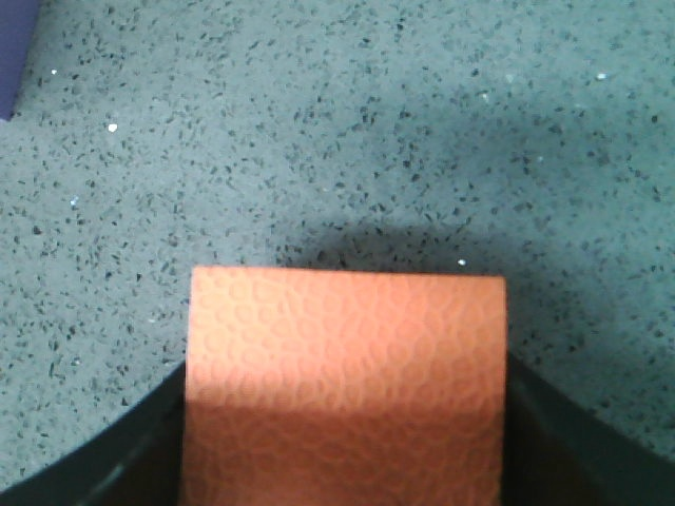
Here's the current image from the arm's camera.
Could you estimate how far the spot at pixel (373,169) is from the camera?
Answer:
16.7 centimeters
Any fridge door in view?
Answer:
No
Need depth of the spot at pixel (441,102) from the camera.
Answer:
16.7 centimeters
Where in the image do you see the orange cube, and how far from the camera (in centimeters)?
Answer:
(344,368), 8.8 centimeters
